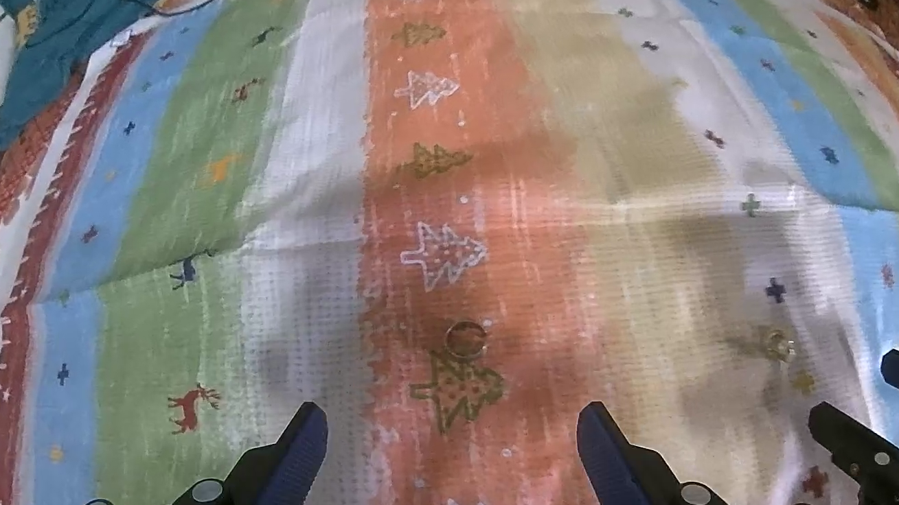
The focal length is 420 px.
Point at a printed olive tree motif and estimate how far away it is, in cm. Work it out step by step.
Pixel: (460, 390)
Opposite edges: (430, 359), (479, 414)
Span in pixels = sqrt((479 - 430)^2 + (414 - 359)^2) = 74 px
True span ≈ 3.3 cm
Depth = focal length * true span / span in pixels = 420 * 3.3 / 74 = 18.7 cm
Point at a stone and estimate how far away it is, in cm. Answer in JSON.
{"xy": [776, 344], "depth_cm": 18.2}
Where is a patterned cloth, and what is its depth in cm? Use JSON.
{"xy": [183, 208], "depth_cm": 23.1}
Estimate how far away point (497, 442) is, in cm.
17.5
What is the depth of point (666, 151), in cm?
22.7
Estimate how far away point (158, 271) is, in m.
0.212
